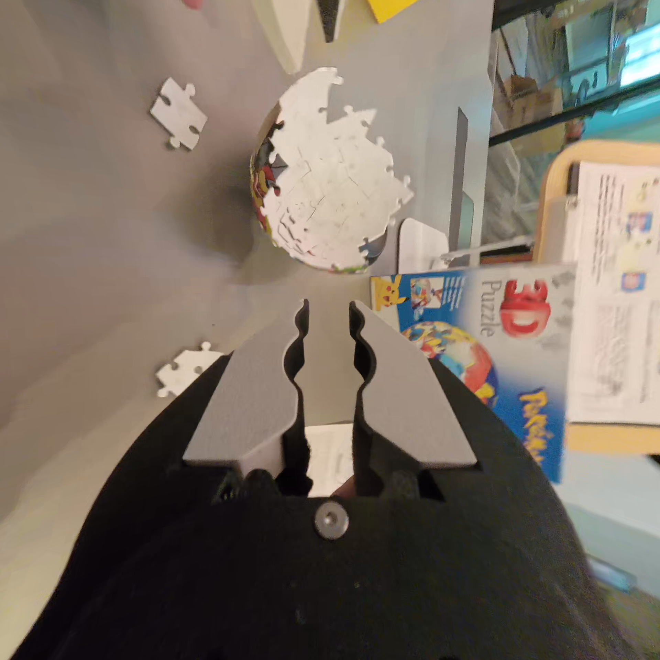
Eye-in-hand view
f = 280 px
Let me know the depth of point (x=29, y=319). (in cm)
13.9 cm.
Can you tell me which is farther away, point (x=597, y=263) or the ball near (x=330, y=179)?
Point (x=597, y=263).
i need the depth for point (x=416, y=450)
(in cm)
6.6 cm.
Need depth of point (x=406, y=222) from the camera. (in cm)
38.5 cm.
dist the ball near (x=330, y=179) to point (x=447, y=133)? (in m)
0.414 m.
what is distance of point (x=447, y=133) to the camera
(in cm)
46.6 cm.
